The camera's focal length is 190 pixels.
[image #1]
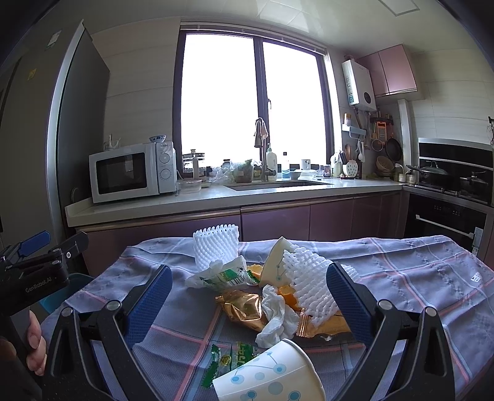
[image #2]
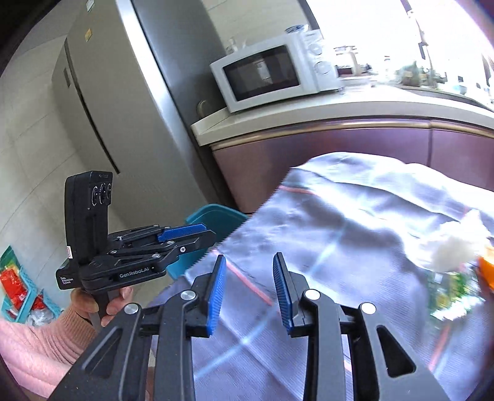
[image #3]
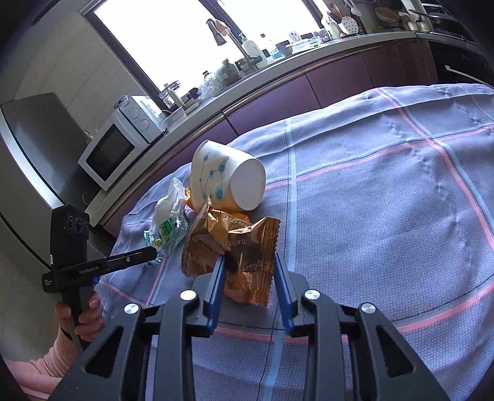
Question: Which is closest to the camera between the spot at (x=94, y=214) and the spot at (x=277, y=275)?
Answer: the spot at (x=277, y=275)

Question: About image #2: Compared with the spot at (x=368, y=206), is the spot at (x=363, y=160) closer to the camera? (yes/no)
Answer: no

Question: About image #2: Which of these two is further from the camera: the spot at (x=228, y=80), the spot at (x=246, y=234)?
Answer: the spot at (x=228, y=80)

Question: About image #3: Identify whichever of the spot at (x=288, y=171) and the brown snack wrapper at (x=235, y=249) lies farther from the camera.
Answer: the spot at (x=288, y=171)

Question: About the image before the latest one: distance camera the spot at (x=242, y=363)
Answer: ~132 mm

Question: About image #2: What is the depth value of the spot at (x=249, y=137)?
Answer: ~554 mm

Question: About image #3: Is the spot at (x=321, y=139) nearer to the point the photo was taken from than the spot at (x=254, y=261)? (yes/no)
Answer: no

